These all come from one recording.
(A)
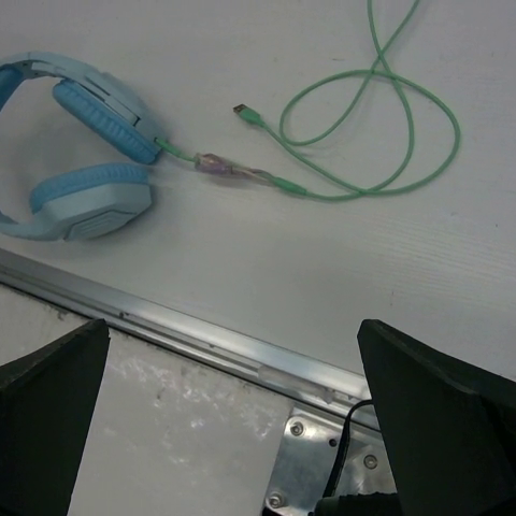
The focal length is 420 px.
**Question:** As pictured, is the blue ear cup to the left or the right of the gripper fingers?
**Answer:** Left

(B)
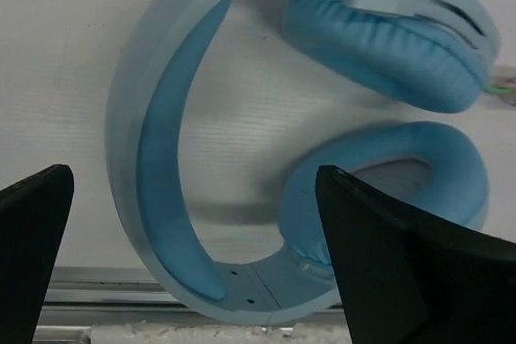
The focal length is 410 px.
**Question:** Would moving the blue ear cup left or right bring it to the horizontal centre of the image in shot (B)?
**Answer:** Left

